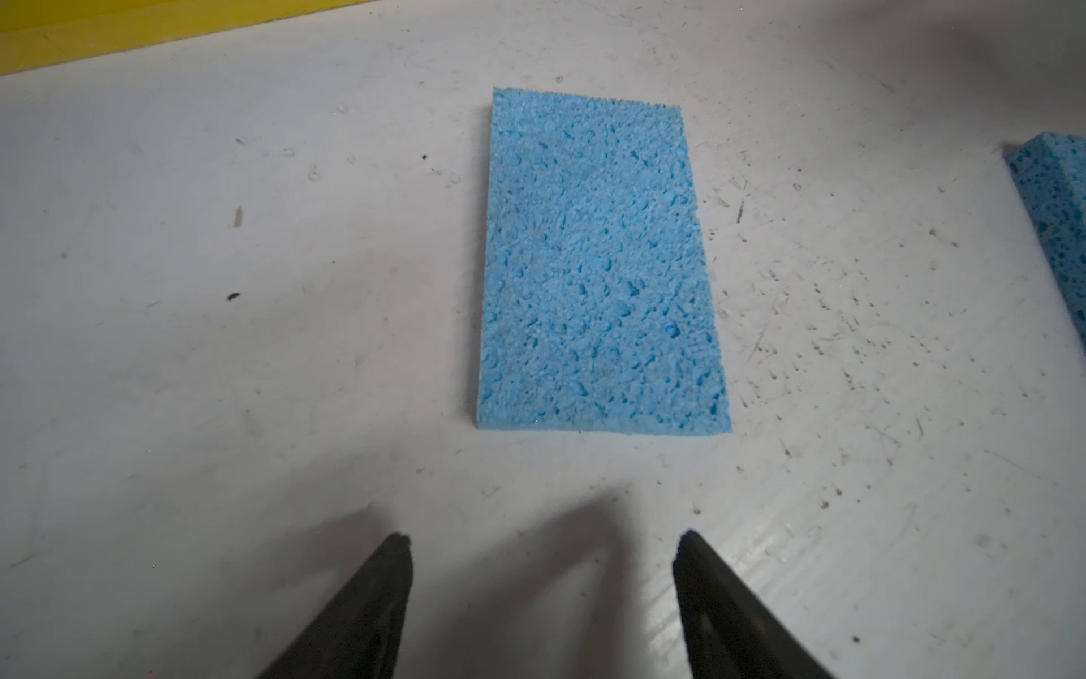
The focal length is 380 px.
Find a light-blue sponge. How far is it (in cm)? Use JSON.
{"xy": [601, 347], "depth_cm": 11.8}
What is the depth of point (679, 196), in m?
0.138
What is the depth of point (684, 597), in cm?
9.1
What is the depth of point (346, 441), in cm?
11.4
